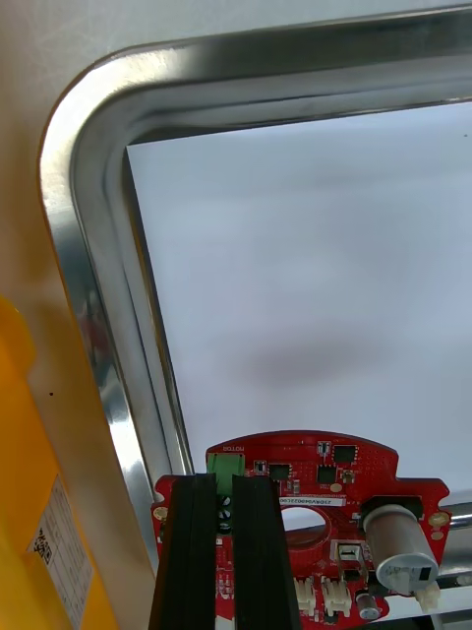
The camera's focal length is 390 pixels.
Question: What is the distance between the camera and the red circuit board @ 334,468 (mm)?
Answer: 116 millimeters from the camera.

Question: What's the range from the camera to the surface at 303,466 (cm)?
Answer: That's 11.7 centimeters.

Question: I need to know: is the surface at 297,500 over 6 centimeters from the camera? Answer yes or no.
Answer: yes

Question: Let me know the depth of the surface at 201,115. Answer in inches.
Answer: Roughly 5.1 inches from the viewpoint.

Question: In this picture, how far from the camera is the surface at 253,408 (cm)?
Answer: Maybe 18.4 centimeters.

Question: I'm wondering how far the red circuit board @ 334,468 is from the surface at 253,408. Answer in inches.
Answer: approx 2.8 inches

